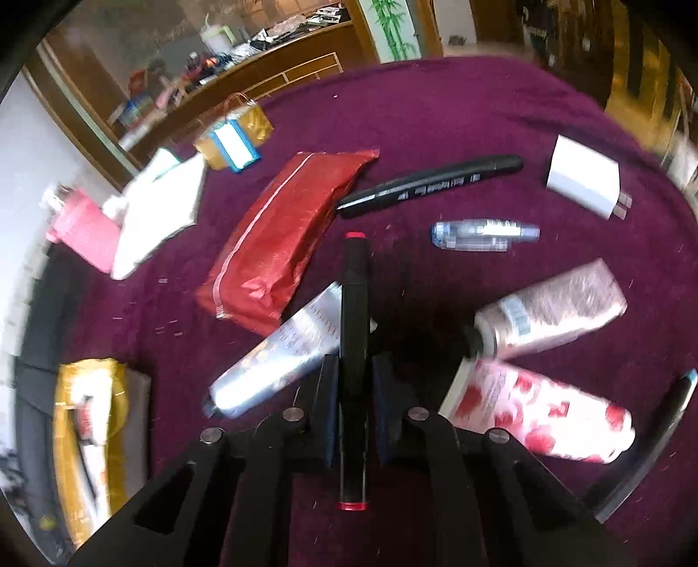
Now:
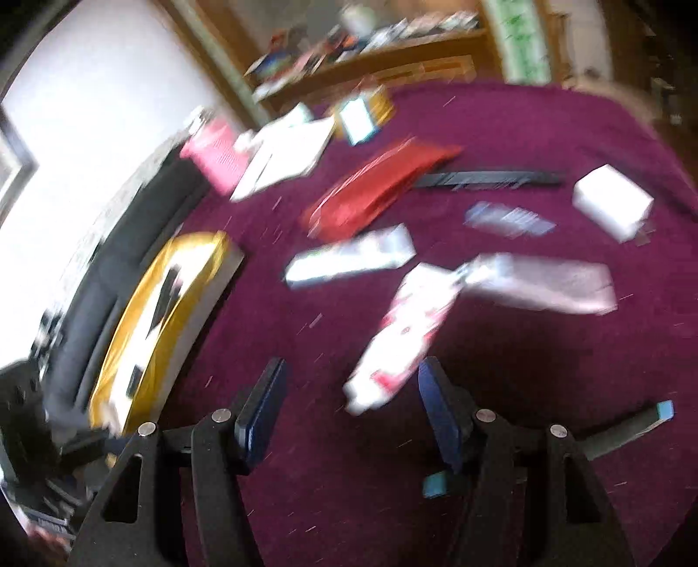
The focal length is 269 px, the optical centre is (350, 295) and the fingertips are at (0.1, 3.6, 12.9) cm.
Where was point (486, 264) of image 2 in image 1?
[501, 326]
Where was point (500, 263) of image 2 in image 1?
[515, 318]
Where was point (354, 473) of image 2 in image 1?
out of view
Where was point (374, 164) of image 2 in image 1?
[272, 200]
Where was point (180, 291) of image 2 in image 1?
[101, 448]
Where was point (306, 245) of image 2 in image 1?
[221, 340]
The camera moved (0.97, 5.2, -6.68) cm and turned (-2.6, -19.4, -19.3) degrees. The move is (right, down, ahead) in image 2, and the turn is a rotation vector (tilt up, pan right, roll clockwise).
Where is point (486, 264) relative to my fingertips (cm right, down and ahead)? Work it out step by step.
Same point in image 1: (501, 326)
Lens distortion: large, but it mostly cancels out here
Without the rotation = (501, 326) rotated by (2.6, 19.4, 19.3) degrees = (626, 402)
Parallax in x = 626 − 486 = 140 px
Pixels from centre = 626 − 350 = 276 px
Depth = (focal length × move right − pixels from centre × move ahead) ÷ parallax = (269 × 0.97 − 276 × (-6.68)) ÷ 140 = (260.93 − (-1843.68)) ÷ 140 = 2104.61 ÷ 140 = 15.0 cm
Right of the camera ≈ 8.4 cm
Down from the camera ≈ -1.9 cm
Offset = (right, down, depth) − fingertips = (8.4, -1.9, 15.0) − (0.1, 3.6, 12.9) = (8.3, -5.5, 2.1) cm
If I closed now, would that point be between the fingertips? no
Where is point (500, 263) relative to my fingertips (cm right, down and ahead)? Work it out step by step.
Same point in image 1: (515, 318)
Lens distortion: large, but it mostly cancels out here
Without the rotation = (515, 318) rotated by (2.6, 19.4, 19.3) degrees = (653, 400)
Parallax in x = 653 − 500 = 153 px
Pixels from centre = 653 − 350 = 303 px
Depth = (focal length × move right − pixels from centre × move ahead) ÷ parallax = (269 × 0.97 − 303 × (-6.68)) ÷ 153 = (260.93 − (-2024.04)) ÷ 153 = 2284.97 ÷ 153 = 14.9 cm
Right of the camera ≈ 9.4 cm
Down from the camera ≈ -2.0 cm
Offset = (right, down, depth) − fingertips = (9.4, -2.0, 14.9) − (0.1, 3.6, 12.9) = (9.3, -5.6, 2.0) cm
If I closed now, would that point be between the fingertips? no
